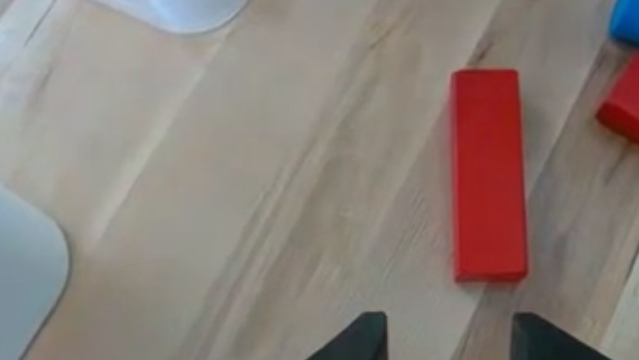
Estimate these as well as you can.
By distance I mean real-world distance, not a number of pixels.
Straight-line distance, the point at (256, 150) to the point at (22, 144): 9 cm.
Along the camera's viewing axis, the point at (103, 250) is 24 cm out.
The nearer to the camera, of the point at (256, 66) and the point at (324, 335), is the point at (324, 335).
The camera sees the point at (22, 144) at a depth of 26 cm.
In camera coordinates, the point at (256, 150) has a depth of 25 cm.
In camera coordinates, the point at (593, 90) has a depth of 23 cm.
